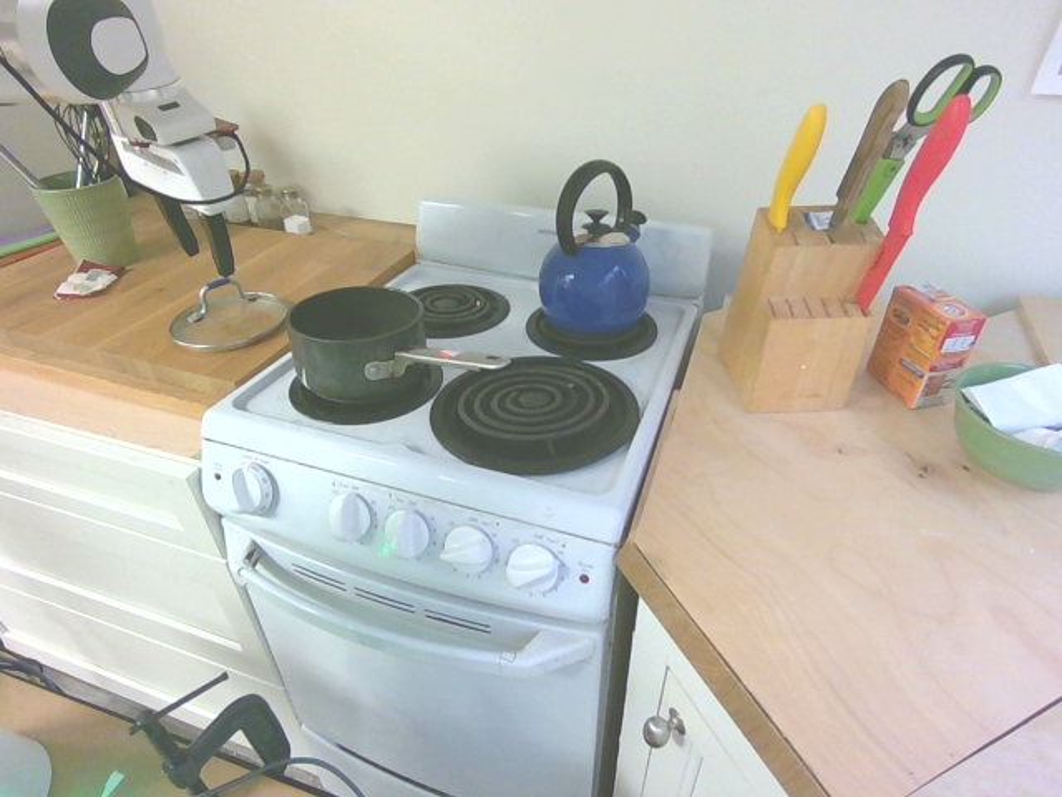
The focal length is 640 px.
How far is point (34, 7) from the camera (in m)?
0.551
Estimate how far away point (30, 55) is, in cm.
56.0
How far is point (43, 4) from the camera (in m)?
0.552
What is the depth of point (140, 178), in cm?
79.1
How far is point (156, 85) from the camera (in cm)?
67.8
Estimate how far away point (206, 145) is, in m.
0.695
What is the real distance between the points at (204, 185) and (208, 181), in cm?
0.5
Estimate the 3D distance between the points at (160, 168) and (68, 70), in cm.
17.0
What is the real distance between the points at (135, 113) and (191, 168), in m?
0.073
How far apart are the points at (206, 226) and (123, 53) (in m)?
0.195
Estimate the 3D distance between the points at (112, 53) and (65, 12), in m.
0.043
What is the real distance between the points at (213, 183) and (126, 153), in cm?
16.8
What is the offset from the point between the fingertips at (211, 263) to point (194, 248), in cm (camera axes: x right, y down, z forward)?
-3.0, -2.3, 1.6
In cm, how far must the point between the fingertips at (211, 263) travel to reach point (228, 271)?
4.8
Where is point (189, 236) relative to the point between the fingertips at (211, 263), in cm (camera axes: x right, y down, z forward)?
-3.1, -3.6, 0.5
